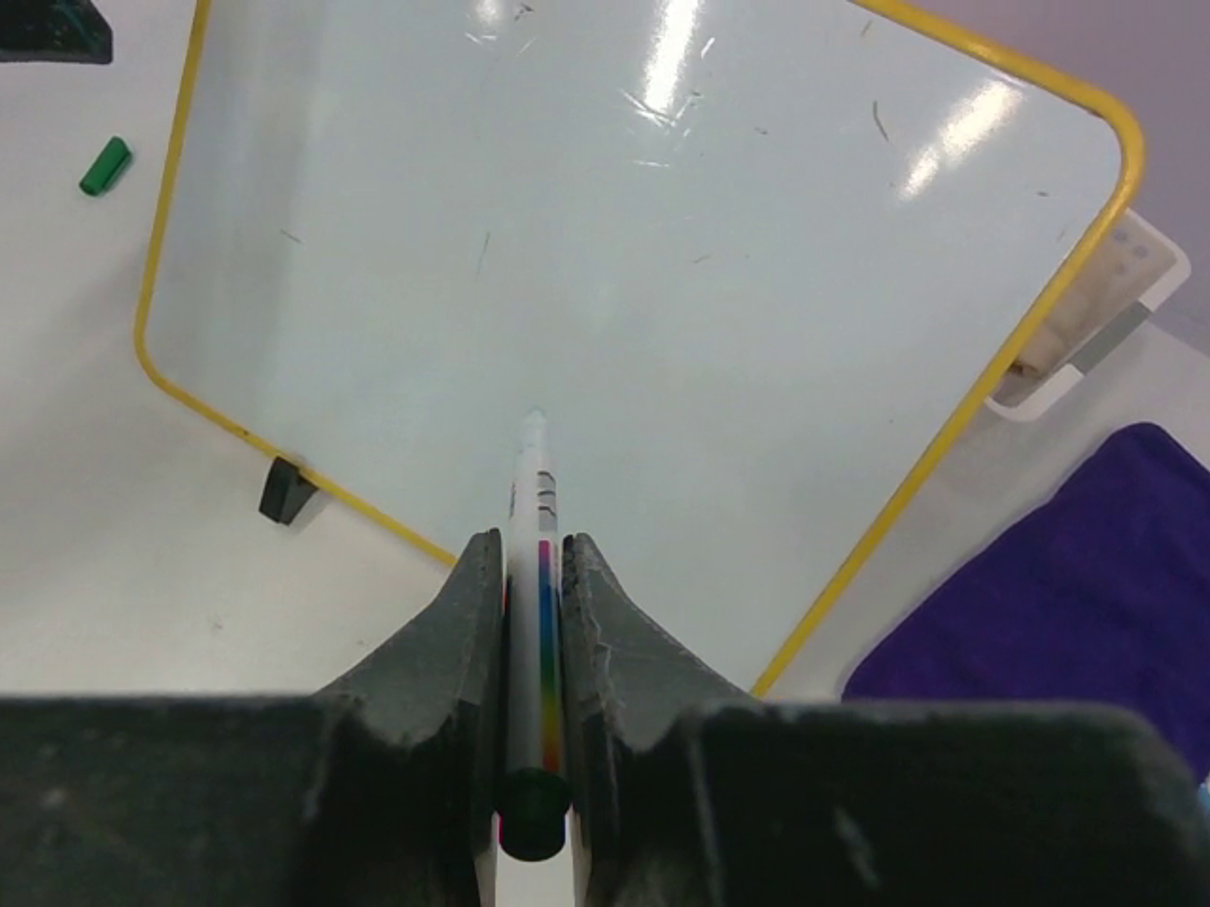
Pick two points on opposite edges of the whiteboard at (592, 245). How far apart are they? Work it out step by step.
Physical size ≈ 34.3 cm
Opposite edges: (187, 70), (968, 408)
Size in the image = √((968 − 187)² + (408 − 70)²) = 851 px
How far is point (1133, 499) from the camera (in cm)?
47.6
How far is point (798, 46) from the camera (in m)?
0.269
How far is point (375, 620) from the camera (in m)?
0.393
